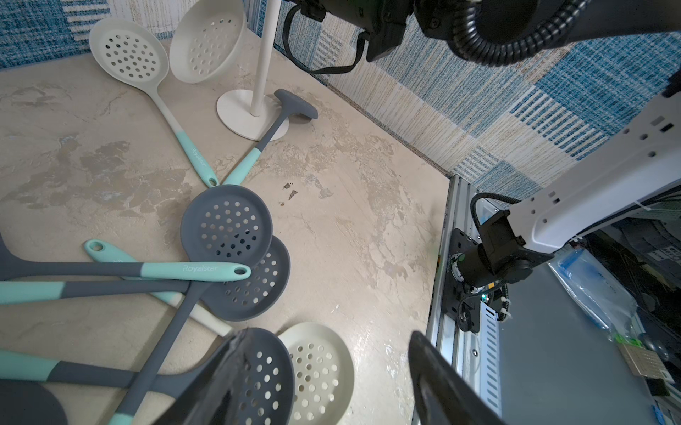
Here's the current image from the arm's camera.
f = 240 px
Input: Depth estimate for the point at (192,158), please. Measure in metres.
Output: Roughly 0.361 metres from the viewpoint.
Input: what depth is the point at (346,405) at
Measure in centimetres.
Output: The depth is 23.7 centimetres.
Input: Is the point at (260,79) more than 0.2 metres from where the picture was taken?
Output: Yep
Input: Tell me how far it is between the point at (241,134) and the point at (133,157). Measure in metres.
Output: I'd say 0.163 metres.
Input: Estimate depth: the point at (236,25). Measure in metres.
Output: Roughly 0.339 metres from the viewpoint.
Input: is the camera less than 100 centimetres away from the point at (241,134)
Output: Yep
